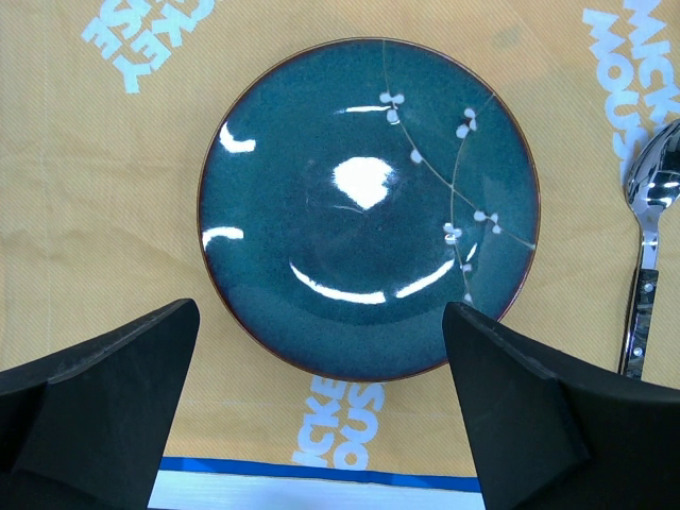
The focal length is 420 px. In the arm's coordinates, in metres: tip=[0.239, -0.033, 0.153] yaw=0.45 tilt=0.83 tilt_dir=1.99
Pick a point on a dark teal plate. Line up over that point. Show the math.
Dark teal plate: pixel (341, 238)
Where the gripper would land: (322, 276)
Offset right in the image ≈ 0.012 m
Offset up in the image ≈ 0.025 m
Image right, in the arm's axes = (cos(yaw), sin(yaw)) = (cos(0.45), sin(0.45)) = (0.900, 0.435)
Image up, in the arm's axes = (-sin(yaw), cos(yaw)) = (-0.435, 0.900)
Move = offset right × image right + offset up × image up = 0.012 × (0.900, 0.435) + 0.025 × (-0.435, 0.900) = (0.000, 0.028) m
Target = tip + move = (0.239, -0.033) + (0.000, 0.028) = (0.239, -0.005) m
Length of the move = √(0.000² + 0.028²) = 0.028 m
Lined up to begin with (within 0.02 m)? 0.028 ≥ 0.02, so no
